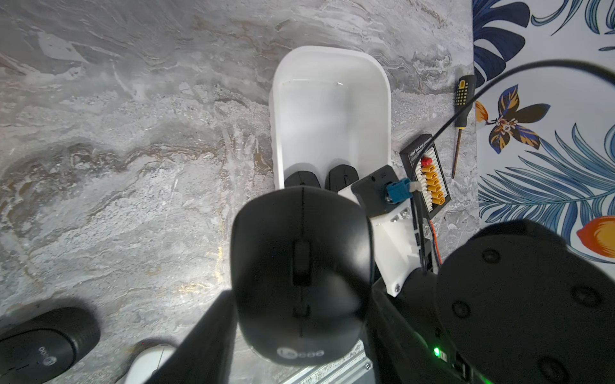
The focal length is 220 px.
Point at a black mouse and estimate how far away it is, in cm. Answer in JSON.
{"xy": [302, 245], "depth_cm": 8.1}
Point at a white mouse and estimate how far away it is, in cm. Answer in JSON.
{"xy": [152, 357], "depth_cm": 25.4}
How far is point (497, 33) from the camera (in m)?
0.45
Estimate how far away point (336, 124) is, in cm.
32.7
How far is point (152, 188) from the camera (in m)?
0.25
